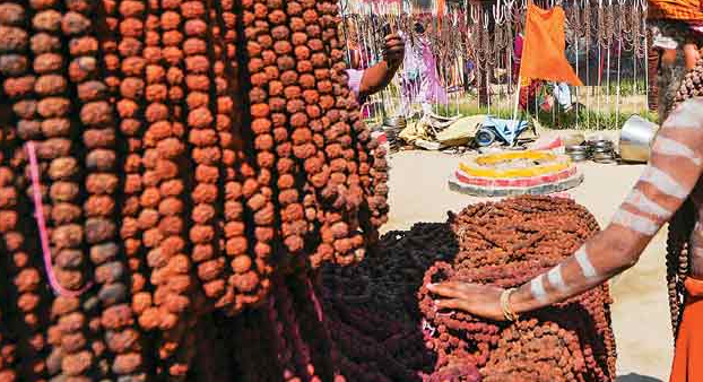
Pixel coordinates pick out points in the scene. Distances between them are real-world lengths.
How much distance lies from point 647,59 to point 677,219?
40.0 feet

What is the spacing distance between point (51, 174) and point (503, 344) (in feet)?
4.93

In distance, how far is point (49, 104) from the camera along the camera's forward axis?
1091 mm

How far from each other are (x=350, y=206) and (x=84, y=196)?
0.58m

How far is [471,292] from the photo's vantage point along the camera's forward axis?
7.30 feet

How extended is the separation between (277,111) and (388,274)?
46.3 inches

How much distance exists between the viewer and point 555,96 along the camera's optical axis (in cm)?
1467

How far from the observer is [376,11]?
18.3 meters

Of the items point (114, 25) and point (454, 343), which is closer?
point (114, 25)

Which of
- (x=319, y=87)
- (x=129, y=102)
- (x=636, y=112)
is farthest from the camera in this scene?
(x=636, y=112)

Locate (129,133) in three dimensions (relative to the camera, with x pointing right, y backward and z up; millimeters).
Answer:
(-352, -1178, 91)

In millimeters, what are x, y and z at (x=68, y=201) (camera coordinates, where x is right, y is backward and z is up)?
(-424, -1121, -16)

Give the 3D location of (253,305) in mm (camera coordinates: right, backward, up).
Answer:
(-187, -1432, -220)

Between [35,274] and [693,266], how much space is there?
166 centimetres

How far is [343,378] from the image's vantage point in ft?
5.68

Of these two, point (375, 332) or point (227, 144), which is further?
point (375, 332)

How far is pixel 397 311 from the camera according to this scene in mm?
2271

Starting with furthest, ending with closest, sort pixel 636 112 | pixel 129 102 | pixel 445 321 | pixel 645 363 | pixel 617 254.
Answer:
pixel 636 112 > pixel 645 363 > pixel 445 321 > pixel 617 254 > pixel 129 102

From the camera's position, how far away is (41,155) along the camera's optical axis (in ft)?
3.62

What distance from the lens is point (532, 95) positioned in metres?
15.3

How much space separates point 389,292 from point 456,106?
1505 centimetres

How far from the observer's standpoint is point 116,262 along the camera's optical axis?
45.7 inches
